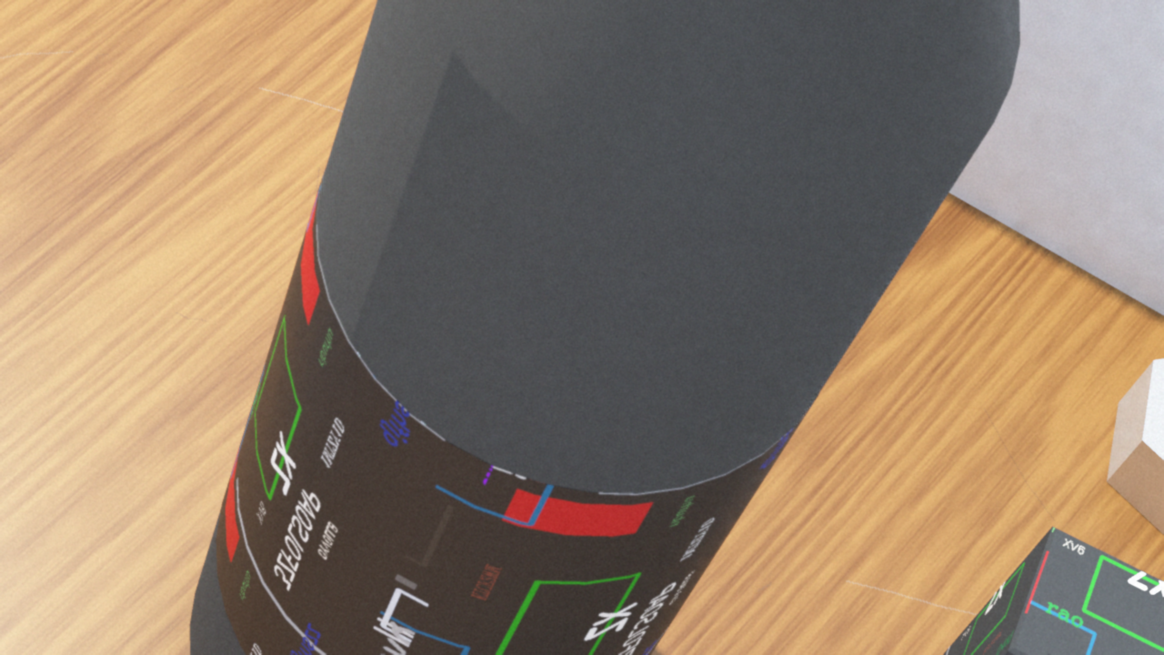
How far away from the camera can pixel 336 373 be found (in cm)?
44.7

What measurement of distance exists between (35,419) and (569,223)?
0.243 metres

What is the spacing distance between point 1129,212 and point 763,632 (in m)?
0.138

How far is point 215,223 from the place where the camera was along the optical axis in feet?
2.058

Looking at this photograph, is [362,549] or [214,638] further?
[214,638]

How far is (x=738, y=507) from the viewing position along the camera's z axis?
470 mm

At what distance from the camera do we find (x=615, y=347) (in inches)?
15.71

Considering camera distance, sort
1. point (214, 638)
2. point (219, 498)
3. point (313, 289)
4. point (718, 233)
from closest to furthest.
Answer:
1. point (718, 233)
2. point (313, 289)
3. point (214, 638)
4. point (219, 498)

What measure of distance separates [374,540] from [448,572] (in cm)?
1.4

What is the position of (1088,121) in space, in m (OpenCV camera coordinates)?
(0.115, -0.047, 0.644)

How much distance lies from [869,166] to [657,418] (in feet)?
0.203

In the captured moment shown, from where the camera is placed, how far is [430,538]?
457 mm

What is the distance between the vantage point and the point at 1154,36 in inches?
24.27

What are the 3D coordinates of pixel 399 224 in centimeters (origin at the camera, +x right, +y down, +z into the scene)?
(-2.6, -1.5, 40.8)

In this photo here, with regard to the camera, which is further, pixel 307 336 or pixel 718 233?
pixel 307 336

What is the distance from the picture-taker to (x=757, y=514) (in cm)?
62.4

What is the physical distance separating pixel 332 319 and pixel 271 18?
0.759 ft

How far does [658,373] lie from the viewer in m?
0.404

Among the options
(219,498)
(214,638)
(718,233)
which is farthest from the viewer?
(219,498)

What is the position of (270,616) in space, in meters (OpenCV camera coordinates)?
(-0.057, 0.052, 0.514)

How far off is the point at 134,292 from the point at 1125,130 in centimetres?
22.5

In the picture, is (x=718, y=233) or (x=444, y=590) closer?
(x=718, y=233)

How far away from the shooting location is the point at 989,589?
629 millimetres
